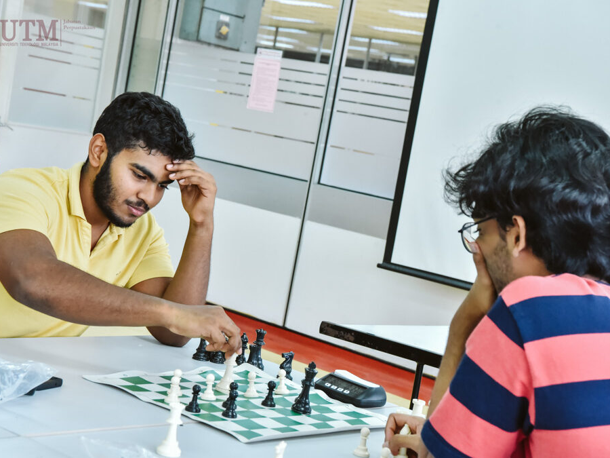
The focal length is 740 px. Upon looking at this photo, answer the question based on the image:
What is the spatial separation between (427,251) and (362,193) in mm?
741

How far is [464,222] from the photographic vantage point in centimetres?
435

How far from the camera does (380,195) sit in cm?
502

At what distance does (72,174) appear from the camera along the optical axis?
78.9 inches

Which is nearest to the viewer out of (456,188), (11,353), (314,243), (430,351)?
(456,188)

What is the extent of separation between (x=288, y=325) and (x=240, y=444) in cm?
397

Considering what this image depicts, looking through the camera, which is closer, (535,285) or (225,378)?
(535,285)

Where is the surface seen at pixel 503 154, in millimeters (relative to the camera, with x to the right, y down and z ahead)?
(282, -106, 1054)

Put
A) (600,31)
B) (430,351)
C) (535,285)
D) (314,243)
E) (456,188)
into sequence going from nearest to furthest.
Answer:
1. (535,285)
2. (456,188)
3. (430,351)
4. (600,31)
5. (314,243)

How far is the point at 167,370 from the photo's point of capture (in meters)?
1.74

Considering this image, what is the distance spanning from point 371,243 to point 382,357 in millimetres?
747

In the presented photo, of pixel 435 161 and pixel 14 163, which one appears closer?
pixel 435 161

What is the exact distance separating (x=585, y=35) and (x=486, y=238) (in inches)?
134

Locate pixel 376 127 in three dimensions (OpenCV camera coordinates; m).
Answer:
(0.49, -0.69, 5.07)

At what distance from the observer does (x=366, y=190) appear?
509 cm

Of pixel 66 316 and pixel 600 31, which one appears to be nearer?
pixel 66 316

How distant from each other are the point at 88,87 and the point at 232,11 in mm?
1399

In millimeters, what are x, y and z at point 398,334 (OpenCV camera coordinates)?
(342, 386, 2714)

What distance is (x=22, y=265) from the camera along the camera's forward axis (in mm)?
1644

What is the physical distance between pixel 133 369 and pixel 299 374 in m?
0.46

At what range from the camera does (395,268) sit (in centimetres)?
472

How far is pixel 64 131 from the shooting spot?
595 centimetres

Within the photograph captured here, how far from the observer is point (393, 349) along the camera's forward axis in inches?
95.1
